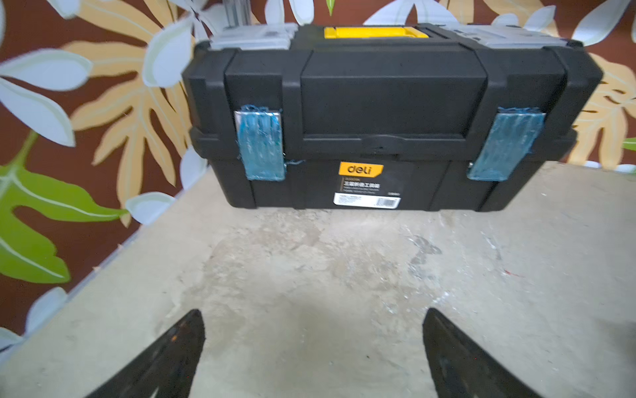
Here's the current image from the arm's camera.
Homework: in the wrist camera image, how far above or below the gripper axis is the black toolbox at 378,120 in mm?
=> up by 50
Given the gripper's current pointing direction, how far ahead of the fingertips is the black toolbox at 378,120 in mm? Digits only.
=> 169
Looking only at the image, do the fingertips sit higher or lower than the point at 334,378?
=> higher
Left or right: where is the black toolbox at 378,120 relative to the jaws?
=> right
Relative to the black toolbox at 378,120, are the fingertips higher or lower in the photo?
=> lower
